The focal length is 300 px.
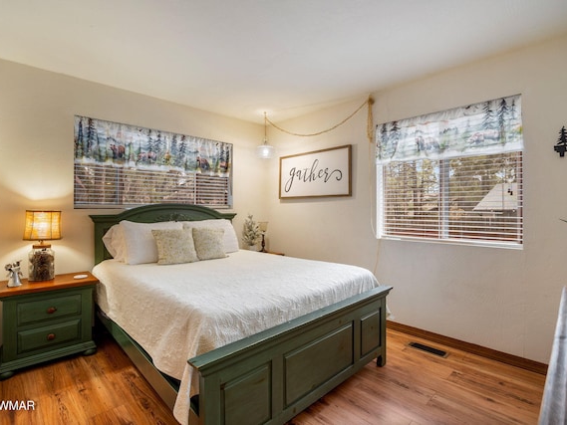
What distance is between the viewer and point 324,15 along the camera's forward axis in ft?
6.86

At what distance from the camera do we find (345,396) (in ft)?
6.99

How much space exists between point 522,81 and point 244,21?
233 centimetres

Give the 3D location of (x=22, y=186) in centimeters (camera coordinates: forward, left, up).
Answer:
(268, 238, 24)

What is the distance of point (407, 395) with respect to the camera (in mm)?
2157

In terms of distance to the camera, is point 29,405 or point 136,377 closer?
point 29,405

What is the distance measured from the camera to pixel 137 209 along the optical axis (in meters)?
3.27

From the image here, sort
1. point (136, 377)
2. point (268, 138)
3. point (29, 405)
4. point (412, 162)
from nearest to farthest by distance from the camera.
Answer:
point (29, 405) < point (136, 377) < point (412, 162) < point (268, 138)

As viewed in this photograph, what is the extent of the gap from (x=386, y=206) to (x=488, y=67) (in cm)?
157

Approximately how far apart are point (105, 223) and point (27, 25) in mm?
1756

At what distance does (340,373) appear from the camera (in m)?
2.14

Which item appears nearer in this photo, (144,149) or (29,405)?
(29,405)

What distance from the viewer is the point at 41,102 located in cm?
279

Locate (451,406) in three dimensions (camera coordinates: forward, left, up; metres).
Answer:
(2.05, -1.11, -1.29)

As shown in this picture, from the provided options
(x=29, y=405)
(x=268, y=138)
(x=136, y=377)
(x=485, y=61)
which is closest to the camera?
(x=29, y=405)

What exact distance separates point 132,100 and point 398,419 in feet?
12.5

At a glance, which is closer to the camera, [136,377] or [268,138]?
[136,377]

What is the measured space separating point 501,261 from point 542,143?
101cm

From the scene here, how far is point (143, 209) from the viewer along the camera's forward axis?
3313 mm

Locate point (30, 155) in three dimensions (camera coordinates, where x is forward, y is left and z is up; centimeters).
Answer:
(272, 234, 52)

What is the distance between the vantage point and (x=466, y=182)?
114 inches

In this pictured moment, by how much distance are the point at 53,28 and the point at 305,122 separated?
2.87 metres

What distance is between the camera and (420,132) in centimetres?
316
